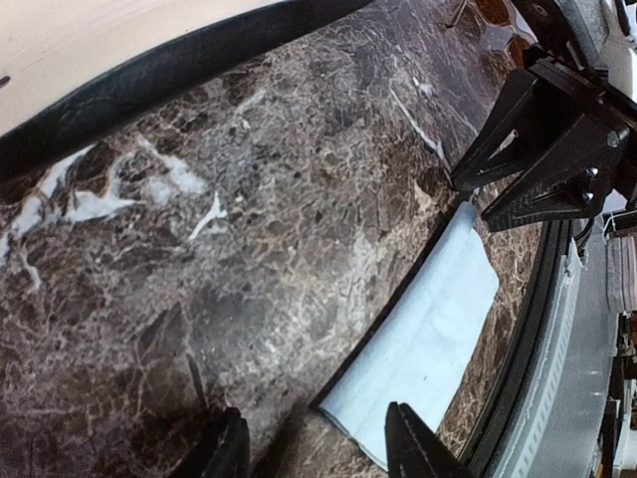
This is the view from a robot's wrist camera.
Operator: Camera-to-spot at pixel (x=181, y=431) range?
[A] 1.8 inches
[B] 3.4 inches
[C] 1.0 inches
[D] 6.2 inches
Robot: B
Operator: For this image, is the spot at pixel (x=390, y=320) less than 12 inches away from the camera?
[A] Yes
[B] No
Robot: A
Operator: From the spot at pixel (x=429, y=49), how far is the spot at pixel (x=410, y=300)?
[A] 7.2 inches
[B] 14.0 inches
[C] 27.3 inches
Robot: A
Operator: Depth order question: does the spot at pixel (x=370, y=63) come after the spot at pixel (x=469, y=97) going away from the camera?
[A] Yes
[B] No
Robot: B
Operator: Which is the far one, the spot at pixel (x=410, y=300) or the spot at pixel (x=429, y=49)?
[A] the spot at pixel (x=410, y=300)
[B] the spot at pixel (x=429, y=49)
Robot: B
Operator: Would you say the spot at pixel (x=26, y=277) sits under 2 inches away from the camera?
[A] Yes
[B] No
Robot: B
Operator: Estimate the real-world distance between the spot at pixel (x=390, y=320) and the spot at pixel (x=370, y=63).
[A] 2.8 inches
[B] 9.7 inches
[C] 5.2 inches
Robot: C
